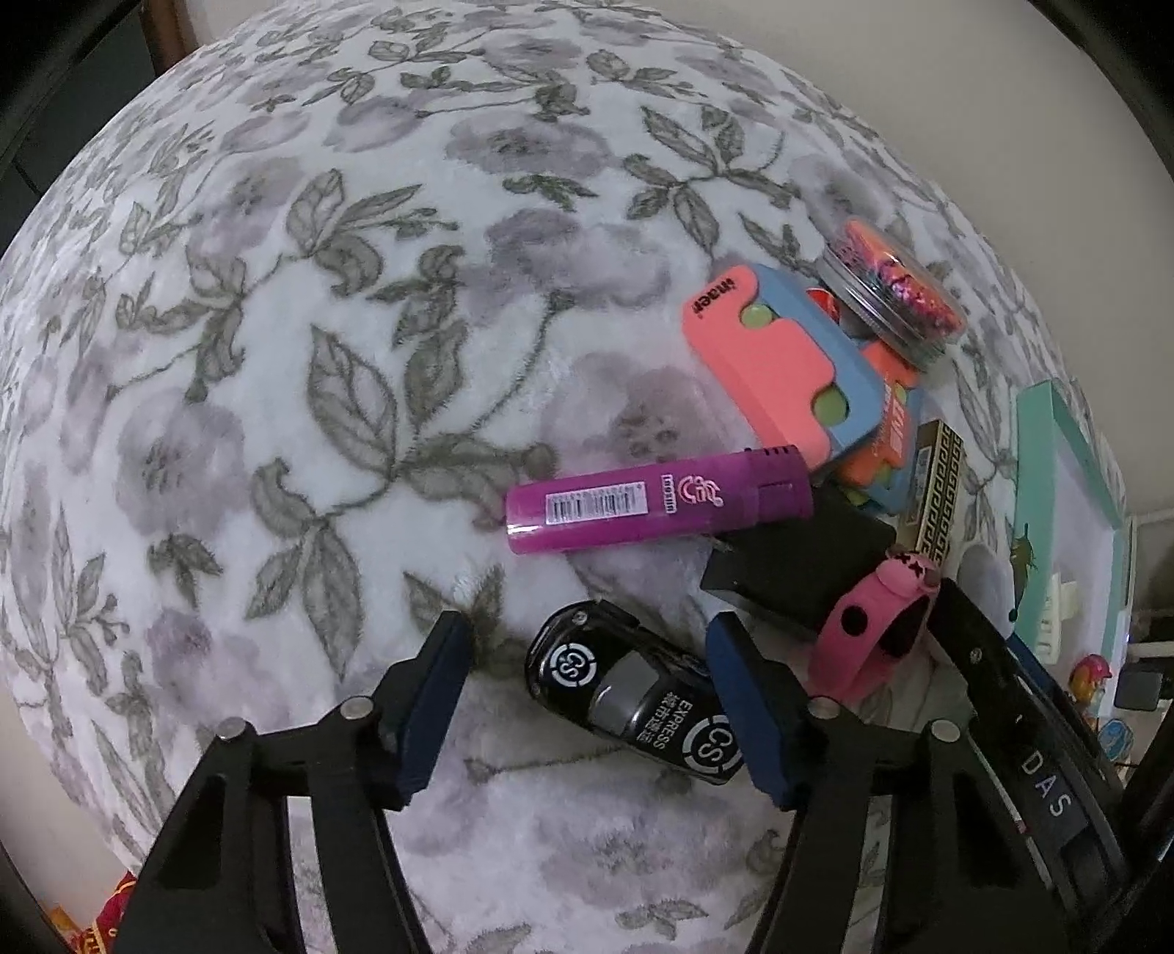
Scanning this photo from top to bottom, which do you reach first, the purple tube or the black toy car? The purple tube.
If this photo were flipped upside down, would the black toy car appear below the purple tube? No.
